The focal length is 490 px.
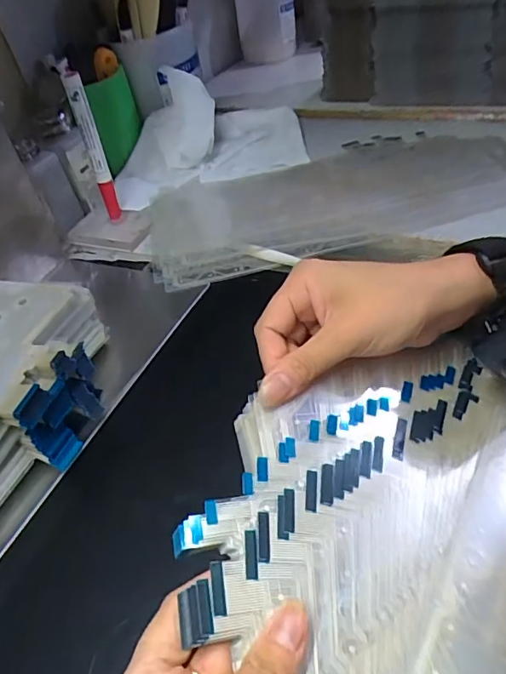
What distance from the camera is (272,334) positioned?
27.8 cm

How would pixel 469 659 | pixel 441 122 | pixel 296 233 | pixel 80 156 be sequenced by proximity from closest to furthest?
1. pixel 469 659
2. pixel 296 233
3. pixel 80 156
4. pixel 441 122

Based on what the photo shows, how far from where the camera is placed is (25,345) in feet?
1.088

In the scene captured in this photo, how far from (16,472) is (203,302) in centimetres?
19.4

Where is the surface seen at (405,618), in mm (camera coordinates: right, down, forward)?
(64, 119, 207)

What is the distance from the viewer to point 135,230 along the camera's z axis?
0.508 m

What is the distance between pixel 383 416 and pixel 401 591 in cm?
8.8

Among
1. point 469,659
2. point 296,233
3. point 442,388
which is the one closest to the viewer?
point 469,659

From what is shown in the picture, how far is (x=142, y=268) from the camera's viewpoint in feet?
1.573

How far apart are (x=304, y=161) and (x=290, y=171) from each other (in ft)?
0.082

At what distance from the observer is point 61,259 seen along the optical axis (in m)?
0.502

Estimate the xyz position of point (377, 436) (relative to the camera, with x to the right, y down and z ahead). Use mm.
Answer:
(67, 53, 263)

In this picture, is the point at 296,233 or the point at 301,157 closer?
the point at 296,233

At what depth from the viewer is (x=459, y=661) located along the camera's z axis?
19.2cm

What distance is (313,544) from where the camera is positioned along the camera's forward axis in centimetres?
22.4

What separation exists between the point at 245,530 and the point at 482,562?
10.7cm

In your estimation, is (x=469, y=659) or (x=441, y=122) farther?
(x=441, y=122)

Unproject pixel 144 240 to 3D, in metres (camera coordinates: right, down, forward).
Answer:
(-0.110, -0.098, 0.497)

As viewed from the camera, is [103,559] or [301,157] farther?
[301,157]

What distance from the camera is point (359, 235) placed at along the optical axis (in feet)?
1.481

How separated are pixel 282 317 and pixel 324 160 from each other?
36.4 centimetres

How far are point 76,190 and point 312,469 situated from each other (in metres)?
0.435

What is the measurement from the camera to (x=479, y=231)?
0.445m
